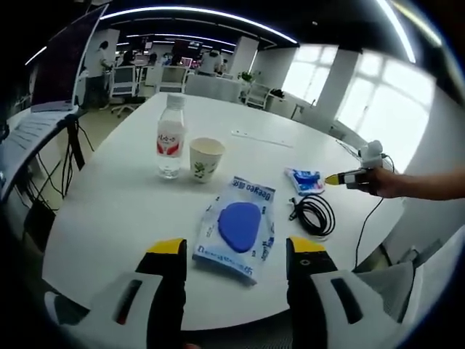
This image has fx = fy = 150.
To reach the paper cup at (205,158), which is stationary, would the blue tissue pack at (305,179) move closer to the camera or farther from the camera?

closer

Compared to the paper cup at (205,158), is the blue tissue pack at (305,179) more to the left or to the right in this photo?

right

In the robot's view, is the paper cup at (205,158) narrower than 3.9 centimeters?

No.

